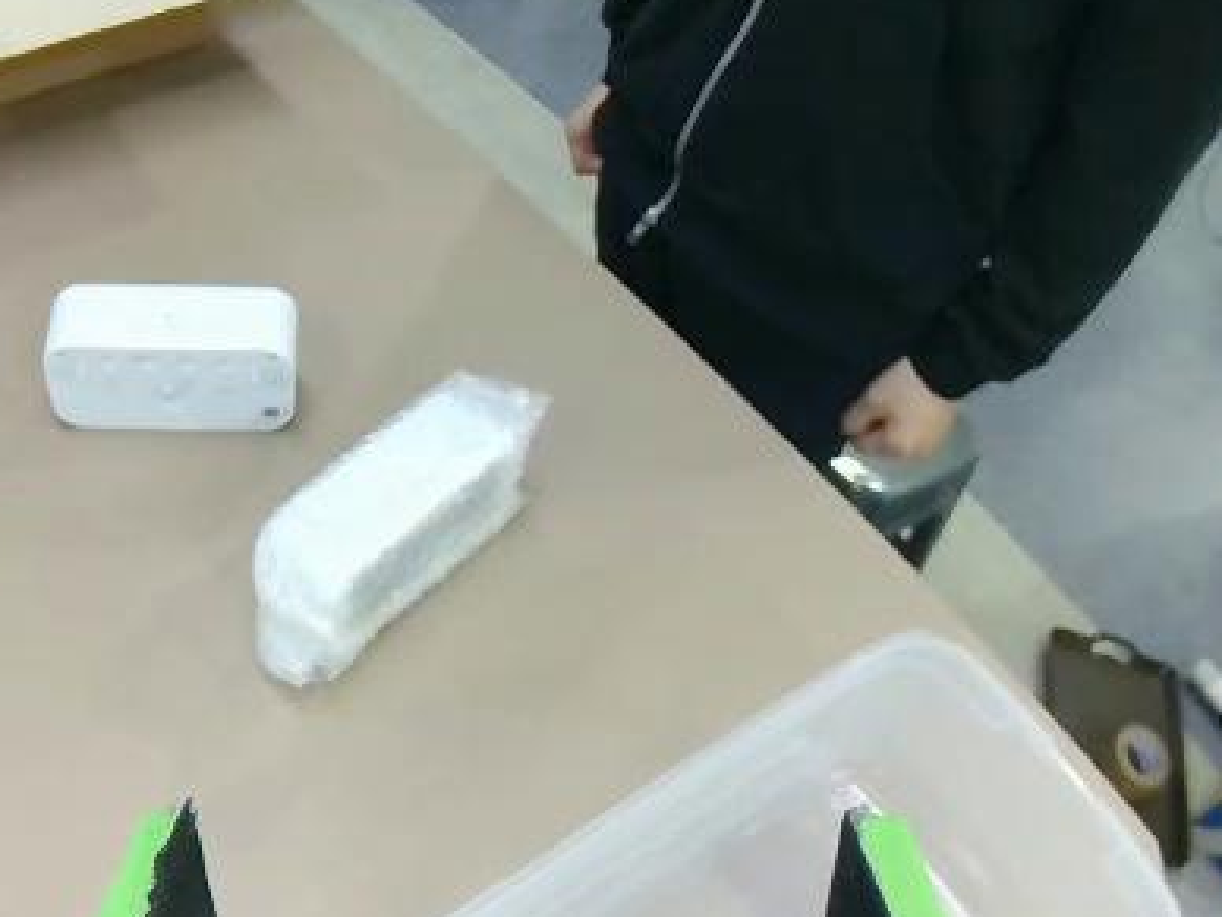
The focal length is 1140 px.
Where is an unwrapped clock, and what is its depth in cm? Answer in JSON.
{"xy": [168, 354], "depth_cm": 57.9}
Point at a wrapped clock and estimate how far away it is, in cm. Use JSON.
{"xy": [385, 527], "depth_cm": 51.2}
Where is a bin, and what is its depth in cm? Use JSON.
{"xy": [1025, 801], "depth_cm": 46.2}
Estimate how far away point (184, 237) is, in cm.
73.2
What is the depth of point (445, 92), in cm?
242.2
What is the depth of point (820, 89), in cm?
68.9
